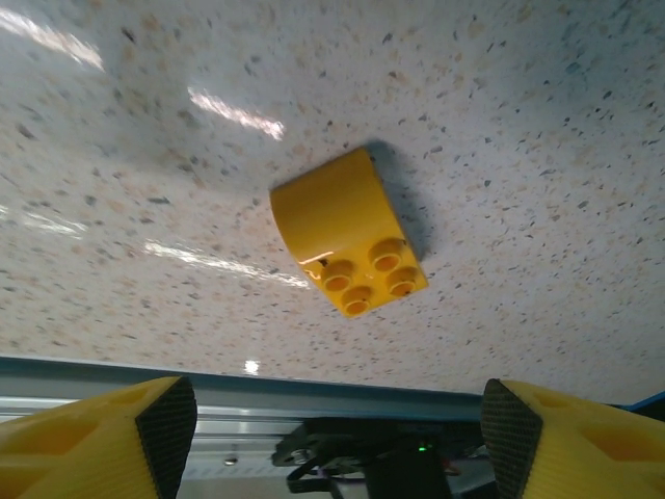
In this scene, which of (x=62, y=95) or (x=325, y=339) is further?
(x=325, y=339)

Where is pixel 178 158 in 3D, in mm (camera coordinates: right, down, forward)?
(-41, -24, 106)

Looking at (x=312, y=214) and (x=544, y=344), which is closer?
(x=312, y=214)

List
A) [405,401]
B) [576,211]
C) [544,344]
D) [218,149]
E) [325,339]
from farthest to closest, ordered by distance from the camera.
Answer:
1. [405,401]
2. [544,344]
3. [325,339]
4. [576,211]
5. [218,149]

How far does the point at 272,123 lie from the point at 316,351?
12.6cm

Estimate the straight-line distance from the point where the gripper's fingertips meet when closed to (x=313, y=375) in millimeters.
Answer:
131

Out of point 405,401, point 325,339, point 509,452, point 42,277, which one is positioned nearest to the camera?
point 509,452

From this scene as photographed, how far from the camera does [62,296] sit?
0.452ft

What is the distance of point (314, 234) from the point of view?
0.115 m

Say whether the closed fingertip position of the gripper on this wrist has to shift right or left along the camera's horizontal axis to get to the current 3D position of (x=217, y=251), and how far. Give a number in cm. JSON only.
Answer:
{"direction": "left", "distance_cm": 3.9}

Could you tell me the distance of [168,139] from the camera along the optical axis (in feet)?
0.334

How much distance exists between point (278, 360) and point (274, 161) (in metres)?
0.117

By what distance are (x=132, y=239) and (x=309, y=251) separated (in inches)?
2.20

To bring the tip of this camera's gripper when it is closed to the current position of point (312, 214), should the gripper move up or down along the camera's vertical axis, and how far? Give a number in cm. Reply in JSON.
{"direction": "up", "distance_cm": 4.4}

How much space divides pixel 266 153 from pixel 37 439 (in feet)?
0.258

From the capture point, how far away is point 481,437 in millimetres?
349

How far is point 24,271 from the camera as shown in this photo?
0.126 meters

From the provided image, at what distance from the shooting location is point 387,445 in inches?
11.67

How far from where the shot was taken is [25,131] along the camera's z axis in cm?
9.4

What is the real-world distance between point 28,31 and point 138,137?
28 millimetres

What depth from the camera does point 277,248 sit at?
140 millimetres

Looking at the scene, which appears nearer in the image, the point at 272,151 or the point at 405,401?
the point at 272,151

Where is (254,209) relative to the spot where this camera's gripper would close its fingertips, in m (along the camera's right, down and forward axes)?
(-0.025, -0.046, 0.031)

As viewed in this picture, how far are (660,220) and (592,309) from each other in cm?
6.9

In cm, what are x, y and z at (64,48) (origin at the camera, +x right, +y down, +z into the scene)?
(-5.5, -4.1, 8.3)

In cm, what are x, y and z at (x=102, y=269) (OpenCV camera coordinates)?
(-7.5, 0.7, 13.2)

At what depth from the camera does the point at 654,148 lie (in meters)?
0.136
